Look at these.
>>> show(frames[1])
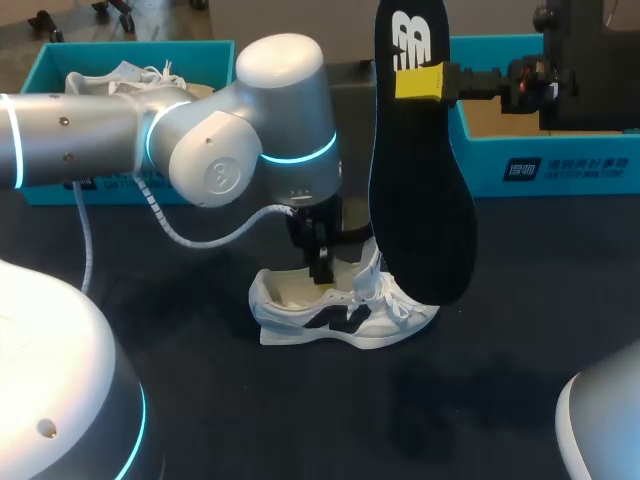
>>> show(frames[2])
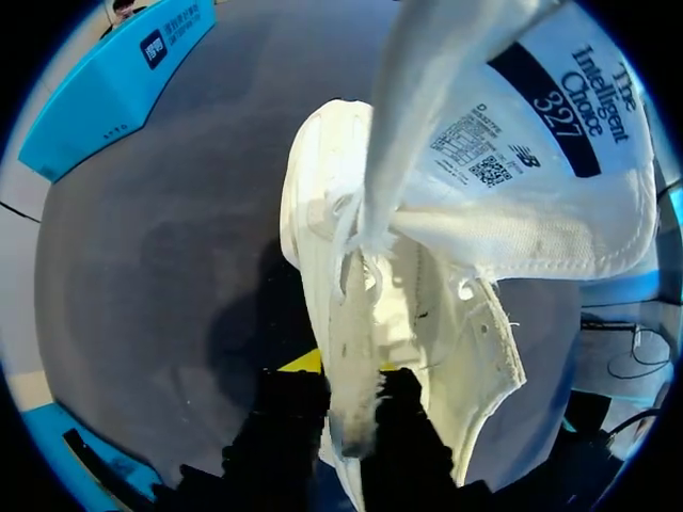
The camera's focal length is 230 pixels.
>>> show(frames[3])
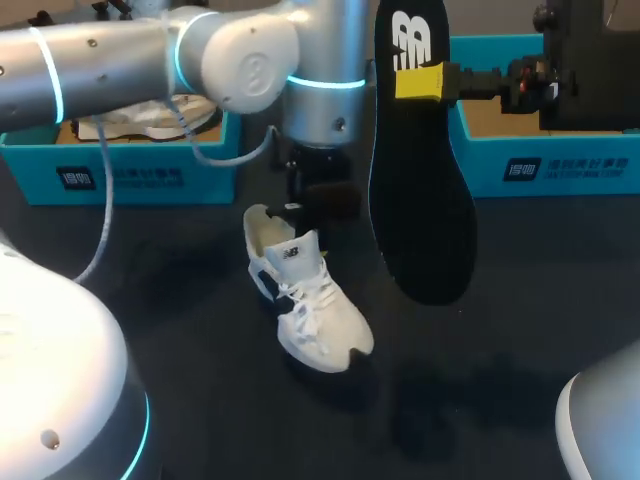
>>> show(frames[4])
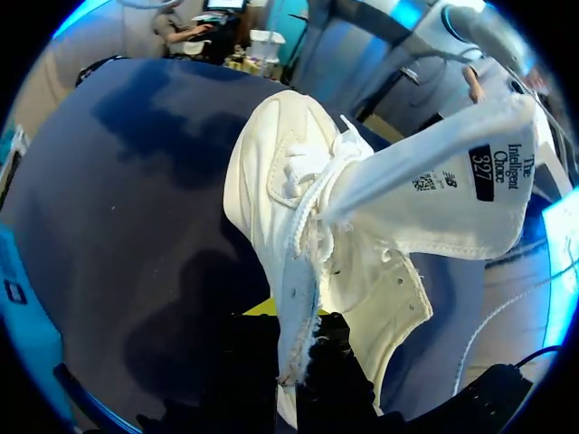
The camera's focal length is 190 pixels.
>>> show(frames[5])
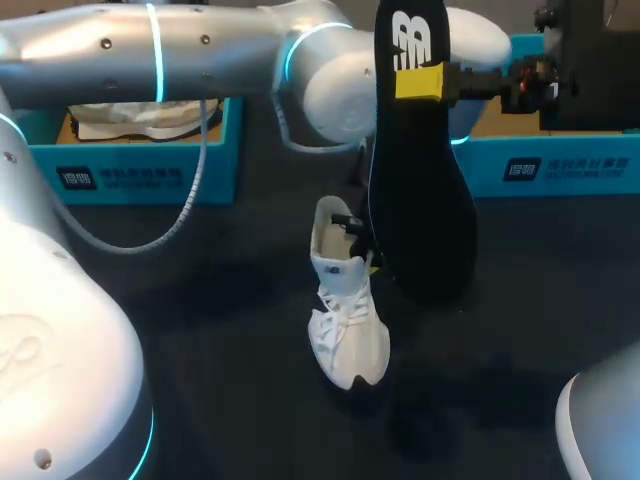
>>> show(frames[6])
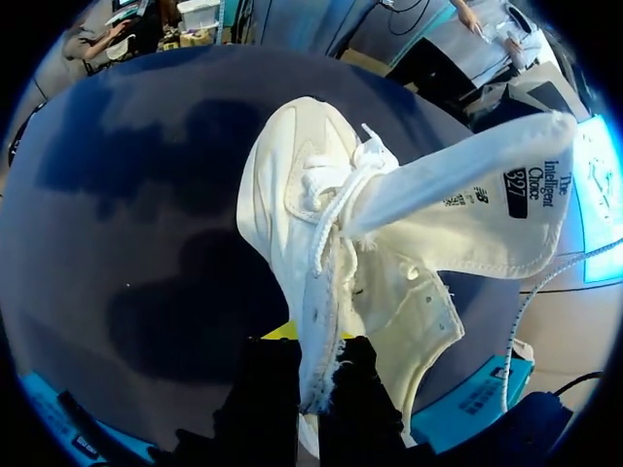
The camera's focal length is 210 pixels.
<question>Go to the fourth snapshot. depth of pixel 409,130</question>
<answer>approximately 1.821 m</answer>
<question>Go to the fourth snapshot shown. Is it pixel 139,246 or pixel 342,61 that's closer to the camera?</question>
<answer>pixel 139,246</answer>
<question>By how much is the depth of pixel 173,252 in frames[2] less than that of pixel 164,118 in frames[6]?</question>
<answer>0.029 m</answer>
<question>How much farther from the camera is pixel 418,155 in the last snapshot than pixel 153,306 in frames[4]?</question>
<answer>0.120 m</answer>
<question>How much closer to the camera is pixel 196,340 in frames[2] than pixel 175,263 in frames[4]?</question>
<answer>0.051 m</answer>
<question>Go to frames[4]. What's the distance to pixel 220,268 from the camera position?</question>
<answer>approximately 0.206 m</answer>
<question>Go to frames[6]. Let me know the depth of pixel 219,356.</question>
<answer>approximately 0.167 m</answer>
